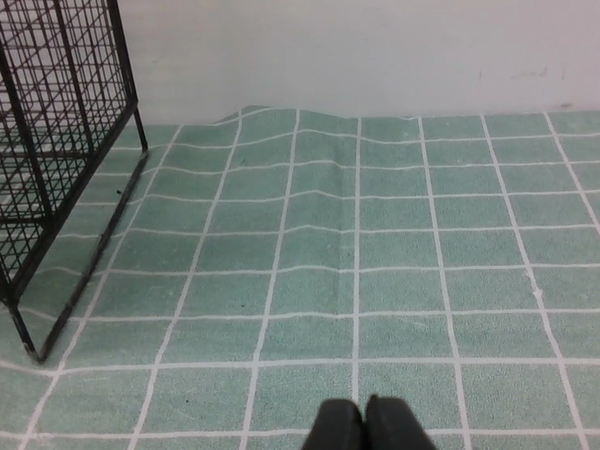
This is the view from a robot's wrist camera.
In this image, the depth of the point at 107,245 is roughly 465 mm.
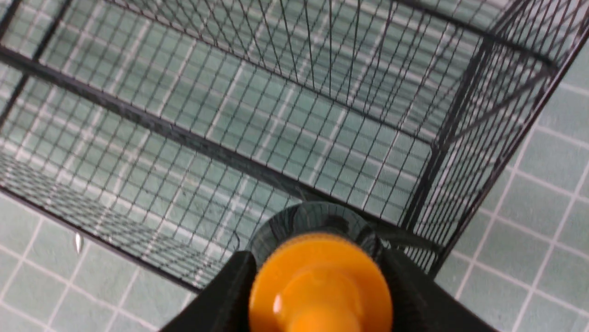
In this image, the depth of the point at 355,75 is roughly 361 mm.
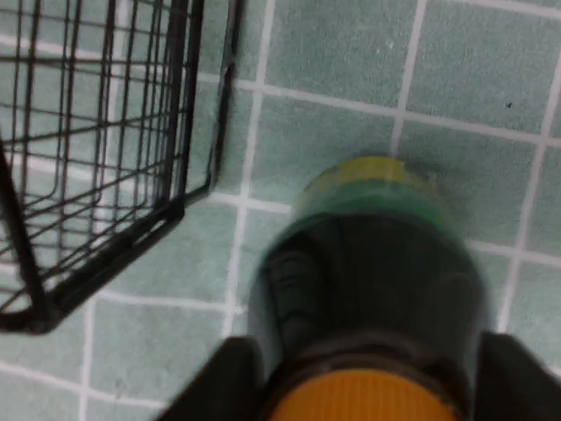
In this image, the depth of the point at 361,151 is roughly 233 mm.
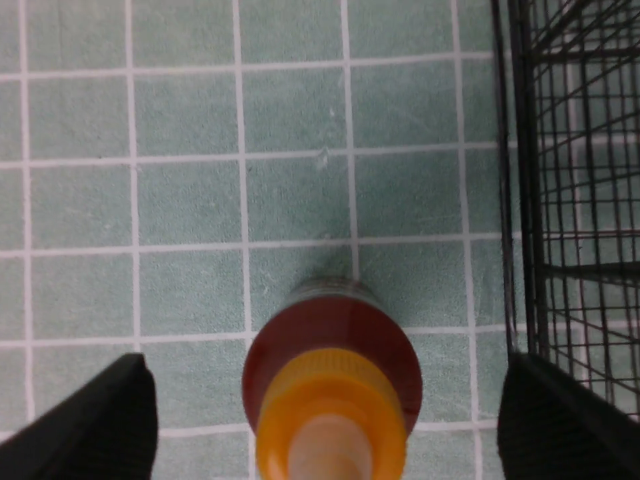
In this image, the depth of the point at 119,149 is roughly 269 mm.
